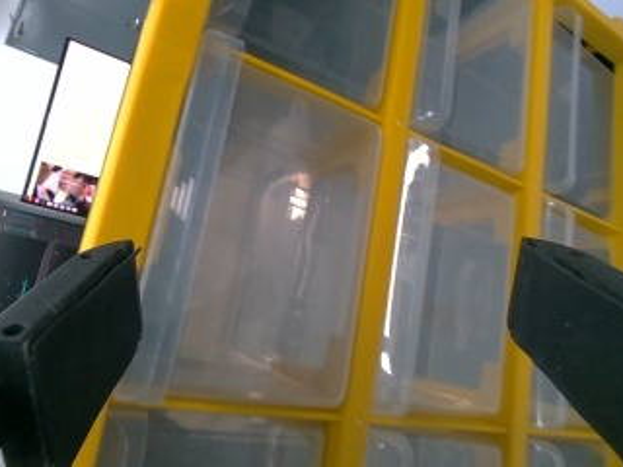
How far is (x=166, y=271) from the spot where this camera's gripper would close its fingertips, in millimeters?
48

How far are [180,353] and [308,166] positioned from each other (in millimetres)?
84

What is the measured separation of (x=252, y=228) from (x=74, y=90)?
1620 mm

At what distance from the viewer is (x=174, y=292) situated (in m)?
0.13

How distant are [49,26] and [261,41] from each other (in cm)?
405.4

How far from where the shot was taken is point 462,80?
0.22 metres

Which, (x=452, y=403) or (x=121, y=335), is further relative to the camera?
(x=452, y=403)

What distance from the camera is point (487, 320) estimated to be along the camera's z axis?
0.688ft

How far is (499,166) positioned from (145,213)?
17.7cm

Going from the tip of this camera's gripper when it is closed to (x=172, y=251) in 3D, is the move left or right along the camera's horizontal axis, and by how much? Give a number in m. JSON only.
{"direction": "left", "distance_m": 0.044}

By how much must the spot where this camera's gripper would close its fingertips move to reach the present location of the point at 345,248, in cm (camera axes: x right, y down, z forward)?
(1.2, -0.2, 5.4)

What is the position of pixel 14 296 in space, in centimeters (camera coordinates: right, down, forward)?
(-102.5, 21.9, 137.8)

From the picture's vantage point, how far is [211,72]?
14.0cm

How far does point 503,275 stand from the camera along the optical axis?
219 mm

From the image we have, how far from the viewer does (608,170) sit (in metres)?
0.29

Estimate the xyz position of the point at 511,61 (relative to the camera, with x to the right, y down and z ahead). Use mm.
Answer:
(109, -95, 240)

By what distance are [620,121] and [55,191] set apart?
1.59 metres

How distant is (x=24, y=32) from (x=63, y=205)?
266.9 centimetres

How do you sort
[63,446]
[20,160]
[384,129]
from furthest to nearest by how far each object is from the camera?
[20,160]
[384,129]
[63,446]

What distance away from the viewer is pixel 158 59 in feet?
0.42

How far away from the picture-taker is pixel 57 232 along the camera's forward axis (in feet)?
4.71

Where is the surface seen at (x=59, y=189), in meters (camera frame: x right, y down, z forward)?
(-0.898, -0.156, 1.436)

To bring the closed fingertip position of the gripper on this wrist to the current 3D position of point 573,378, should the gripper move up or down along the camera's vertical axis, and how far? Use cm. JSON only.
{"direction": "down", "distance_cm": 2.0}

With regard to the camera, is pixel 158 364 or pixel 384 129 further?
pixel 384 129

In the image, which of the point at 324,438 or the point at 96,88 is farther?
the point at 96,88

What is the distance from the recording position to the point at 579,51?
0.835ft

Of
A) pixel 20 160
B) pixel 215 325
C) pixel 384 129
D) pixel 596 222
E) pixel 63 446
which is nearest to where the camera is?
pixel 63 446
